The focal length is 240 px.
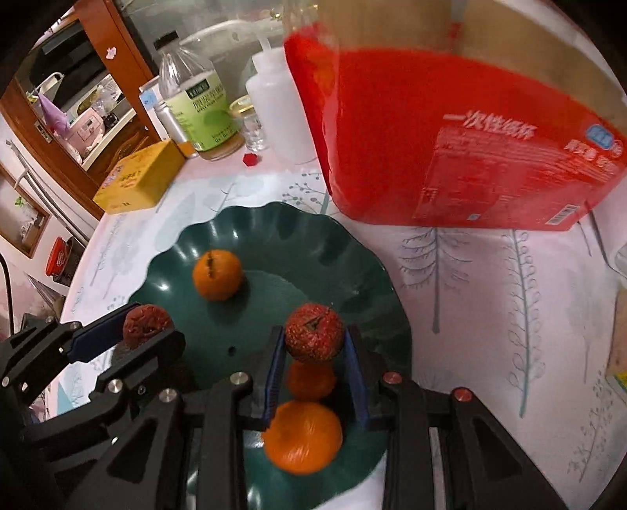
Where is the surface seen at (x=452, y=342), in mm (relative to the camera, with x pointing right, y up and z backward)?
(95, -49, -139)

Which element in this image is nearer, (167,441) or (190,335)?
(167,441)

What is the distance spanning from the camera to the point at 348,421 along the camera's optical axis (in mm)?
120

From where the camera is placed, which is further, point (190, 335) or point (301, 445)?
point (190, 335)

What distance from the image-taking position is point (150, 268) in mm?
187

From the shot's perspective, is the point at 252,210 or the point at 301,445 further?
the point at 252,210

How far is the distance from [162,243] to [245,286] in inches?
5.47

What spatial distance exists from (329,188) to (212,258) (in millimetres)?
107

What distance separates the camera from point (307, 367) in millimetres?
127

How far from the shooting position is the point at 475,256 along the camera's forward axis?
16.0 centimetres

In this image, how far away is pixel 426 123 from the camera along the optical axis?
8.3 cm

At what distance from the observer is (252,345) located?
16.0 centimetres

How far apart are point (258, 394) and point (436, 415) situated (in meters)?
0.062

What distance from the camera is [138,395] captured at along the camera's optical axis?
2.71 inches

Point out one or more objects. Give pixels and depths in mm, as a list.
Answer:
- red speckled fruit [314, 336]: 106 mm
- dark green scalloped plate [353, 251]: 157 mm
- stem [210, 261]: 158 mm

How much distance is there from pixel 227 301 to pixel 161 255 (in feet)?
0.281

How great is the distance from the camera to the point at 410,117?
8.2cm

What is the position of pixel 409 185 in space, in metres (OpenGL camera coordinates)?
(0.058, 0.052, -0.132)
